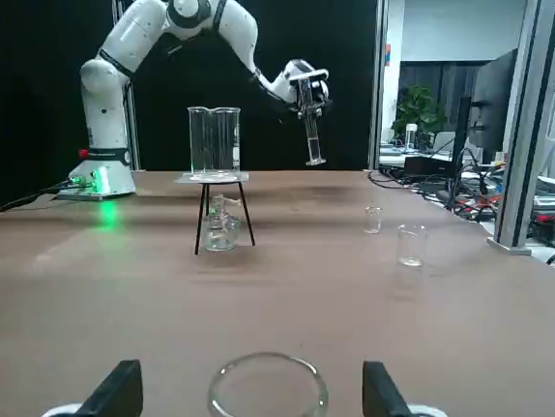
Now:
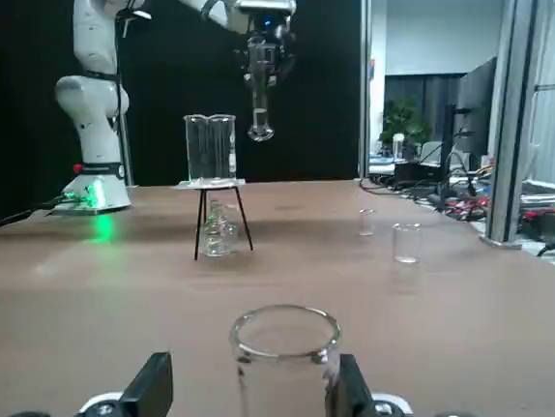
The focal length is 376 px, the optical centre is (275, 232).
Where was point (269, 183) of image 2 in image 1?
[277, 171]
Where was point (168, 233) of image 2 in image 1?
[172, 223]
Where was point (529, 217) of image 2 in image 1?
[540, 221]
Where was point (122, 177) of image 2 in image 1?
[128, 163]
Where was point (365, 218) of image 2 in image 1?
[370, 215]
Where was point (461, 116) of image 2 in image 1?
[477, 109]
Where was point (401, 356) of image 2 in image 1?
[398, 370]
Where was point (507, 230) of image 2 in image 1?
[516, 235]
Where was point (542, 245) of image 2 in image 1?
[553, 251]
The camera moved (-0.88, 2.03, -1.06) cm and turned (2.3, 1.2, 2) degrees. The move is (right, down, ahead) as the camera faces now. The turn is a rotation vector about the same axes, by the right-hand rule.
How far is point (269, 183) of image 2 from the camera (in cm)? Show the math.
In image 1: (277, 171)
Lens distortion: small
Corrected for the turn = (277, 171) rotated by (-2.3, -1.2, -2) degrees = (267, 186)
Shift in y = 186 − 183 = 3 px, too small to triangulate
Depth ≈ 183.9 cm
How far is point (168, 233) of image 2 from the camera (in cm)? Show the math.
In image 1: (172, 223)
Lens distortion: small
Corrected for the turn = (172, 223) rotated by (-2.3, -1.2, -2) degrees = (163, 242)
Shift in y = 242 − 233 = 9 px, too small to triangulate
Depth ≈ 87.0 cm
